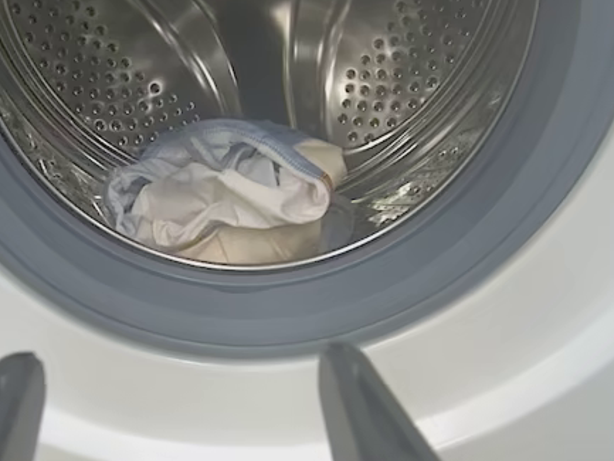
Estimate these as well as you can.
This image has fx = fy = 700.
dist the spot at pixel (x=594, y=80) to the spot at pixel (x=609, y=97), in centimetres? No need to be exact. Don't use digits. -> one centimetre
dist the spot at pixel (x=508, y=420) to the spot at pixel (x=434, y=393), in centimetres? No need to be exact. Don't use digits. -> four centimetres
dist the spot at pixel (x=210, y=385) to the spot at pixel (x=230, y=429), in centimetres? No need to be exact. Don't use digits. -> three centimetres
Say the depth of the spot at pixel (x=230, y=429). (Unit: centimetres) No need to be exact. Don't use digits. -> thirty-nine centimetres
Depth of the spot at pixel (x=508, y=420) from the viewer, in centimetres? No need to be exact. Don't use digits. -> thirty-eight centimetres
